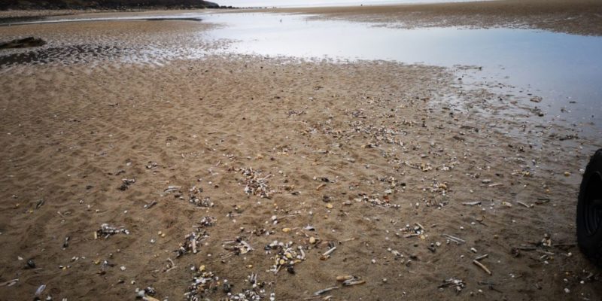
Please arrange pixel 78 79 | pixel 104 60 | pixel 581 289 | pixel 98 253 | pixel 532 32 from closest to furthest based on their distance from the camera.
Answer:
pixel 581 289
pixel 98 253
pixel 78 79
pixel 104 60
pixel 532 32

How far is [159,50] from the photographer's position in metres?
23.4

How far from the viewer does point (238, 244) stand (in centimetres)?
521

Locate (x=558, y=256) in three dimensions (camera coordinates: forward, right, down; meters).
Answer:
(4.74, 3.99, 1.64)

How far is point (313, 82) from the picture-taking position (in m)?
14.7

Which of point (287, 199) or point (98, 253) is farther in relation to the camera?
point (287, 199)

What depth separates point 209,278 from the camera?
458 cm

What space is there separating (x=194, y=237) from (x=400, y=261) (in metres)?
3.49

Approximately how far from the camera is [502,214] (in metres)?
5.73

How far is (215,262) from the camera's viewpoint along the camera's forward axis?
191 inches

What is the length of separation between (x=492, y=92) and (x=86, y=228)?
14.0 m

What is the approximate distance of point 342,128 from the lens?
9594mm

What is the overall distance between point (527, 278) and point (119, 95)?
14.6 meters

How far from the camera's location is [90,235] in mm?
5438

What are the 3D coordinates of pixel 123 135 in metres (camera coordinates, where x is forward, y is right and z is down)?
(9.36, -5.44, -0.45)

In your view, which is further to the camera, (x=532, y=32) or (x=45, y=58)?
(x=532, y=32)

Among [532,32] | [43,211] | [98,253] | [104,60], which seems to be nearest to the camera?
[98,253]

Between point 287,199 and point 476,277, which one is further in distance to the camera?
point 287,199

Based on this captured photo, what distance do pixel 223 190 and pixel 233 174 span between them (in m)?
0.63

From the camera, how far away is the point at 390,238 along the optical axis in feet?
17.3

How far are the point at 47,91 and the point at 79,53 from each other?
10760 millimetres

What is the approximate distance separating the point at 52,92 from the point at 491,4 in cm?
6298

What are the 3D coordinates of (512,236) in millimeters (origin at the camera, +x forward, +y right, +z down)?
(5199, 3600, 1464)
